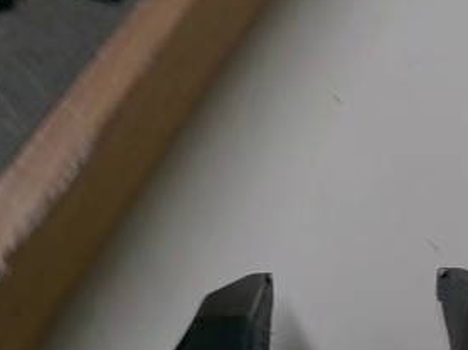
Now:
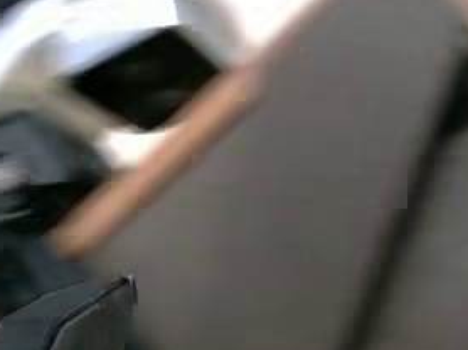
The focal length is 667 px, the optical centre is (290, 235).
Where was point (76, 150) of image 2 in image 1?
out of view
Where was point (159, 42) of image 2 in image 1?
out of view
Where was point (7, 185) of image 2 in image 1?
out of view
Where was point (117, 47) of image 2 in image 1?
out of view
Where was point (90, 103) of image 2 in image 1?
out of view
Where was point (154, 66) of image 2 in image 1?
out of view
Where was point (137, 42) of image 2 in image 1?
out of view
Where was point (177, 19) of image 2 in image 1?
out of view
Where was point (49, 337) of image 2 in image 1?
on the gripper
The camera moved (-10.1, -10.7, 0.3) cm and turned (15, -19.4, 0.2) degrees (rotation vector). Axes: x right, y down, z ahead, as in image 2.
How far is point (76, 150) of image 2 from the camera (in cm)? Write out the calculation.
Match in image 1: out of view, so can't triangulate
Depth by eye ≈ 19.8 cm
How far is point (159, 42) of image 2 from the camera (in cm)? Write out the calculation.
Match in image 1: out of view, so can't triangulate
Depth by eye ≈ 18.5 cm
